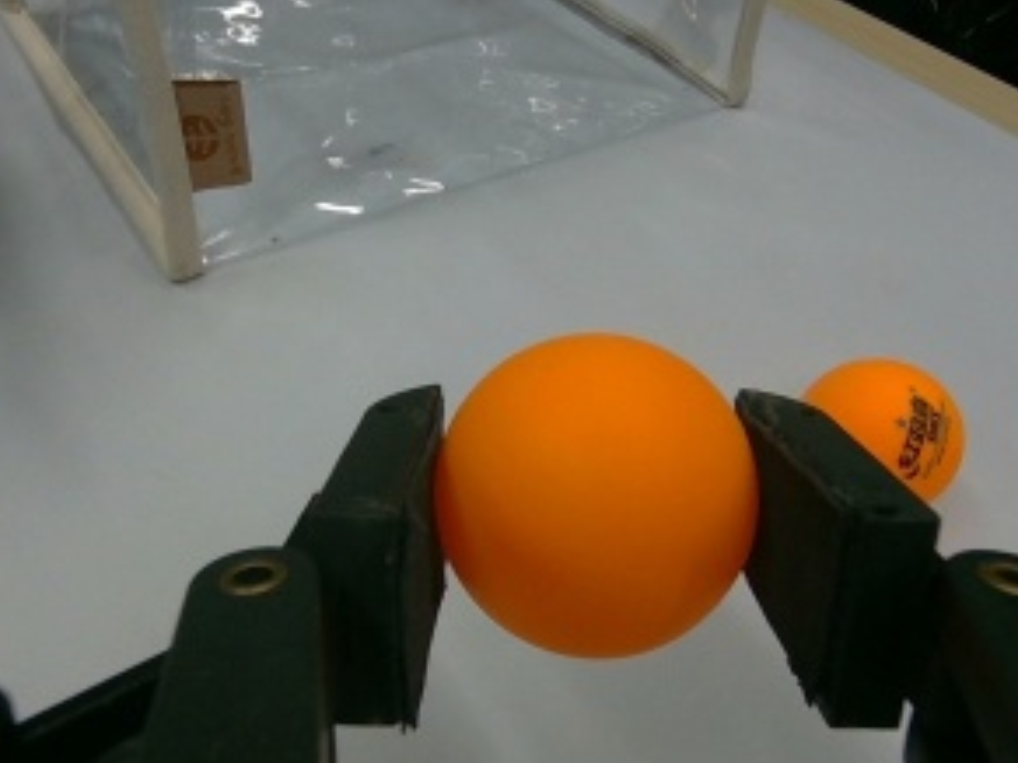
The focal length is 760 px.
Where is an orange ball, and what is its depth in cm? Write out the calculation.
Position in the image: (886, 400)
Endpoints: (840, 364), (960, 465)
Apparent span = sqrt((960 - 840)**2 + (465 - 364)**2) = 157 px
Actual span ~ 3.5 cm
Depth = focal length * actual span / apparent span = 760 * 3.5 / 157 = 16.9 cm
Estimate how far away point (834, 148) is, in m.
0.318
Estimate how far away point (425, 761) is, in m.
0.150
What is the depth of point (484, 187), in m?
0.279
